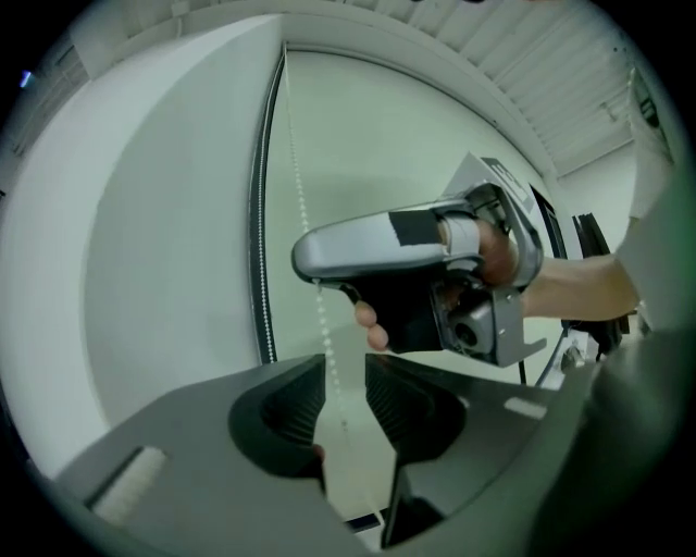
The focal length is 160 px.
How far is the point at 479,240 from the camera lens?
10.4cm

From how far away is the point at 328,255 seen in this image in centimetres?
10.0

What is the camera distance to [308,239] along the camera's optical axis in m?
0.100

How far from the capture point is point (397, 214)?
0.099 m

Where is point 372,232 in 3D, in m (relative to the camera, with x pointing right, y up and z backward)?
(0.016, 0.028, -0.099)

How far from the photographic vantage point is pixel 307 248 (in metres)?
0.100

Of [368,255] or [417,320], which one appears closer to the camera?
[368,255]

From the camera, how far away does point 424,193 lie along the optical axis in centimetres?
34.0

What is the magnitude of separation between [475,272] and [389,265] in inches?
3.03

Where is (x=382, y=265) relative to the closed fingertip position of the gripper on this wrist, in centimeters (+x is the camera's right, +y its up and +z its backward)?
(1.4, 6.0, 1.1)

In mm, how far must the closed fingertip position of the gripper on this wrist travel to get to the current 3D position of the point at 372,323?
26

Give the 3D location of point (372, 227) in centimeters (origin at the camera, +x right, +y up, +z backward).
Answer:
(1.6, 3.1, -9.9)

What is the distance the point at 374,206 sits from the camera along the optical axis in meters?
0.300

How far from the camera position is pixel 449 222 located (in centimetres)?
10.5

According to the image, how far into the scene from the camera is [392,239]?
9.9 centimetres

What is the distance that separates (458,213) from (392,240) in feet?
0.208

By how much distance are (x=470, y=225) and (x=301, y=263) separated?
127 millimetres

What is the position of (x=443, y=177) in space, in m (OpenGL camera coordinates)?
(0.266, 0.273, -0.373)

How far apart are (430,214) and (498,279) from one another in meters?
0.077

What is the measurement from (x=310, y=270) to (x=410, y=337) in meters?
0.103

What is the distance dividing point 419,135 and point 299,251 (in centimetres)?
59.1
